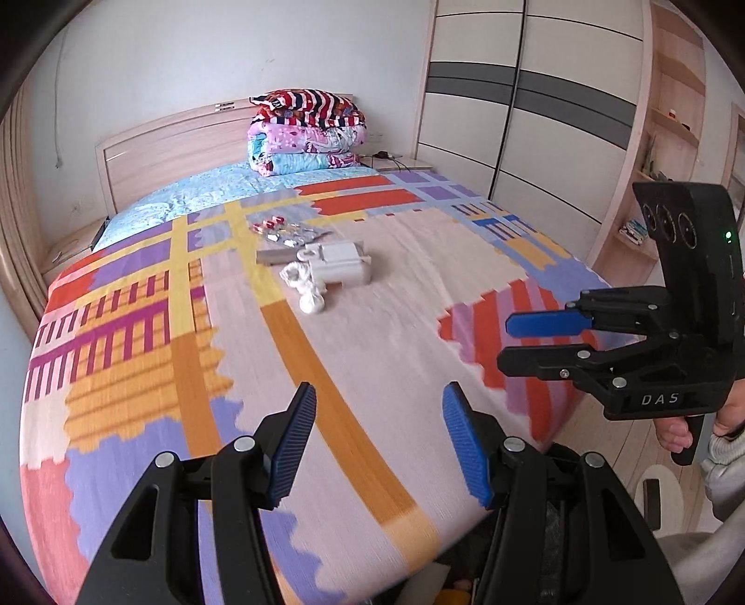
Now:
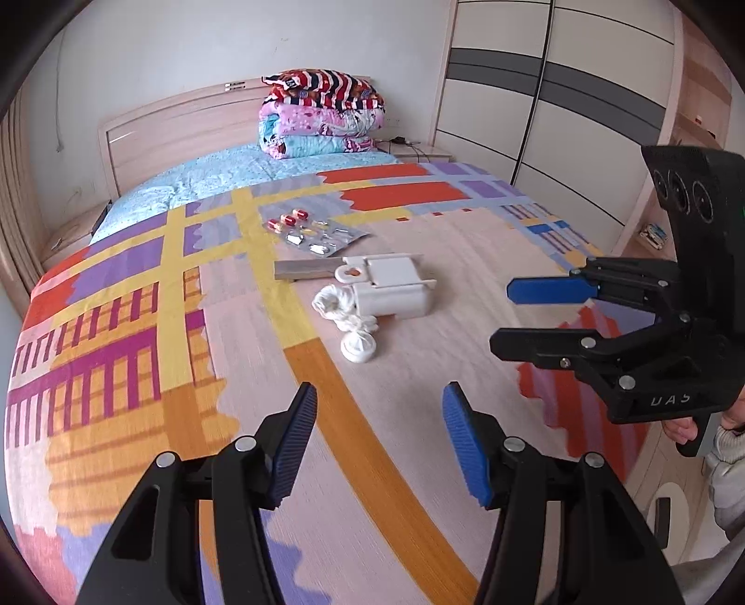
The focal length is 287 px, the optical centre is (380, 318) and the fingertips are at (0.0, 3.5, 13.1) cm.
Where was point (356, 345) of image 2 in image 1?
[309, 300]
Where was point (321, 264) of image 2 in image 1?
[290, 252]
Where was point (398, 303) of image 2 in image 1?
[342, 274]
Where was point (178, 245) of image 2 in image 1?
[183, 244]
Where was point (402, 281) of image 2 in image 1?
[345, 258]
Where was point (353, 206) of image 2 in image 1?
[321, 212]
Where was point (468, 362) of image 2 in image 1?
[395, 315]
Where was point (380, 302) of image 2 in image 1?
[329, 273]
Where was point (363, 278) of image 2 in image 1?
[317, 257]
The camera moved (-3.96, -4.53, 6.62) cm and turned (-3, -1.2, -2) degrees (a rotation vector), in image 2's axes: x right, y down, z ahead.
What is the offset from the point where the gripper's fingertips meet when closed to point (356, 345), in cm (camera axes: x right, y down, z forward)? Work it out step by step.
Match in image 1: (309, 300)
Lens distortion: small
With the camera's turn undone = (309, 300) rotated by (3, 1.2, 2) degrees = (316, 283)
Shift in y = 283 − 345 = -62 px
Pixels from centre = 283 − 318 = -35 px
Depth = (focal length × move down − pixels from centre × move ahead) ÷ shift = (287 × (-4.53) − (-35) × 6.62) ÷ (-62) = (-1300.11 − (-231.7)) ÷ (-62) = -1068.41 ÷ (-62) = 17.2 cm
Right of the camera = (x − centre x) × depth ÷ focal length = (356 − 380) × 17.2 ÷ 287 = -1.4 cm
Down from the camera = (y − centre y) × depth ÷ focal length = (345 − 318) × 17.2 ÷ 287 = 1.6 cm
Offset = (right, down, depth) − fingertips = (-1.4, 1.6, 17.2) − (0.0, 3.5, 13.1) = (-1.4, -1.9, 4.1) cm
Between the fingers? no
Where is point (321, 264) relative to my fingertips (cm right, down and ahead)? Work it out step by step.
Match in image 1: (290, 252)
Lens distortion: too large to triangulate
Estimated depth ≈ 21.6 cm
Right of the camera ≈ -4.6 cm
Down from the camera ≈ -4.2 cm
Offset = (right, down, depth) − fingertips = (-4.6, -4.2, 21.6) − (0.0, 3.5, 13.1) = (-4.6, -7.7, 8.5) cm
Between the fingers? no
